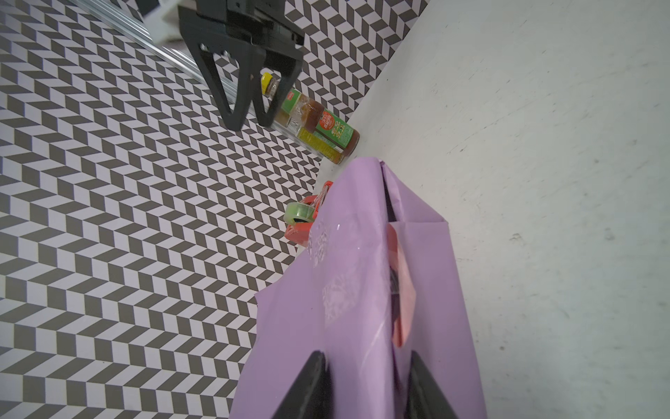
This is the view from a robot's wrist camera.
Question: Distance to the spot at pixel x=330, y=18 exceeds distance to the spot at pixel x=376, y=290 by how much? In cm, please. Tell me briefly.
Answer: Around 45.9 cm deeper.

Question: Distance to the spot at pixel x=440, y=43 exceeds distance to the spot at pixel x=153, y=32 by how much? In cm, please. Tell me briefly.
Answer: Around 6.5 cm deeper.

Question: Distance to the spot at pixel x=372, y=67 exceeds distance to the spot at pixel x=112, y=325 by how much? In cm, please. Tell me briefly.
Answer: Around 23.3 cm deeper.

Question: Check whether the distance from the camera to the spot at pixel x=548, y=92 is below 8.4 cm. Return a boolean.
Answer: False

